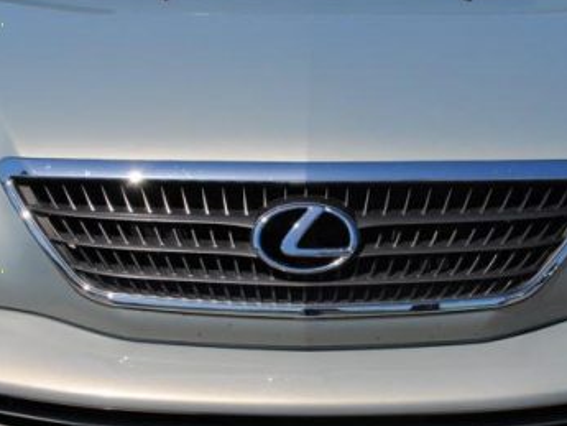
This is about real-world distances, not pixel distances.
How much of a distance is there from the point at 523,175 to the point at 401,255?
236 mm

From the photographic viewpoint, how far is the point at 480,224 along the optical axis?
7.47 feet

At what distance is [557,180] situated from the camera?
227 centimetres

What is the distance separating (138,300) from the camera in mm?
2262

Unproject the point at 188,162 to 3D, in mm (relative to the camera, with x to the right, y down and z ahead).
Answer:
(-154, -83, 2276)

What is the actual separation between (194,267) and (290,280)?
159mm

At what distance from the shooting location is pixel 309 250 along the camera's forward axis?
7.34 feet

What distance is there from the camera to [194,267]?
228 cm

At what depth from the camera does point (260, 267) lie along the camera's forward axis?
226 cm

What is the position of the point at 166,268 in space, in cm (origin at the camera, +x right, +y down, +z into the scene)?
(-19, 9, 228)

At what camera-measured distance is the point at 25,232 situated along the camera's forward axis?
2.31 meters

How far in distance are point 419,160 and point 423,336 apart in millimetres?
284

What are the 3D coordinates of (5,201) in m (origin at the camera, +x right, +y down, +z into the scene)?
(-0.46, -0.02, 2.33)

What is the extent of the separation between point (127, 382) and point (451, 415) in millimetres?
499

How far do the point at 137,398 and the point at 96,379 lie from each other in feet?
0.25

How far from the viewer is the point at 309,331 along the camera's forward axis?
224 centimetres

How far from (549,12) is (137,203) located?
1.09m

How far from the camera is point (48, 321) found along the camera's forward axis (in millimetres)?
2286
